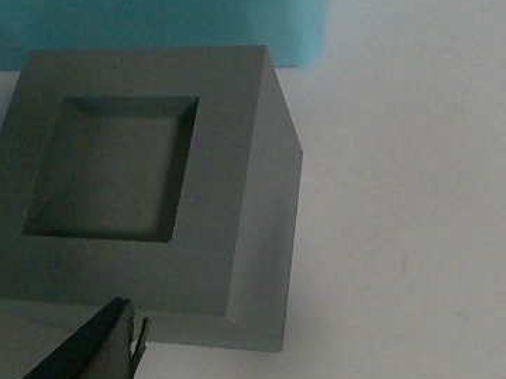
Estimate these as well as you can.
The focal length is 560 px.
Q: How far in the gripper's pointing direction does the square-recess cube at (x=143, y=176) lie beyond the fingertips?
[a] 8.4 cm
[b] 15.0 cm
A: a
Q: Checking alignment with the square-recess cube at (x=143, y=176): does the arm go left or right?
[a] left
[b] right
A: a
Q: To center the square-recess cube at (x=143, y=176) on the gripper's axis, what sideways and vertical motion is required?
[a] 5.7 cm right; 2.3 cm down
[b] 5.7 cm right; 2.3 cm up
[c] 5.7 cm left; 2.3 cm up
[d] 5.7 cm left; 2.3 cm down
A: d
